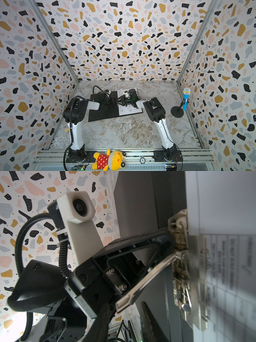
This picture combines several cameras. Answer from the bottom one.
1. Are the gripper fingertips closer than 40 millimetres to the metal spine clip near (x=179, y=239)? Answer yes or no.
no
